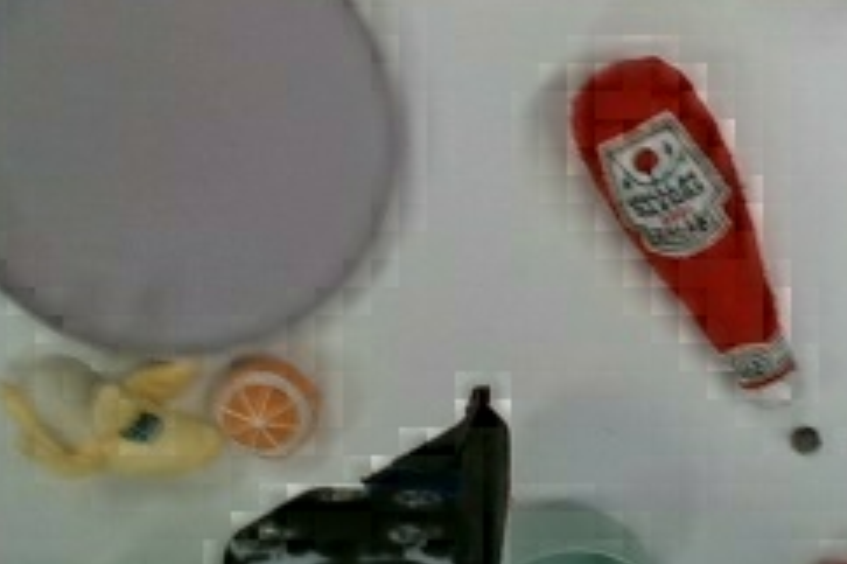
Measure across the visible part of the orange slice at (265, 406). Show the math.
Physical size ≈ 5.0 cm
Opposite edges: (228, 379), (307, 438)
Size in the image = √((307 − 228)² + (438 − 379)²) = 99 px
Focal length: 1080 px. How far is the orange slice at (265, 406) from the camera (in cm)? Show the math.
Distance = focal length × physical size ÷ size in the image = 1080 × 5.0 ÷ 99 = 54.5 cm
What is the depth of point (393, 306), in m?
0.580
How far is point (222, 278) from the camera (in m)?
0.564
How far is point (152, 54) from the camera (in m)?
0.556
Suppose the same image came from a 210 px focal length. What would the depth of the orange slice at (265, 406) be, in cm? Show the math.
Distance = focal length × physical size ÷ size in the image = 210 × 5.0 ÷ 99 = 10.6 cm
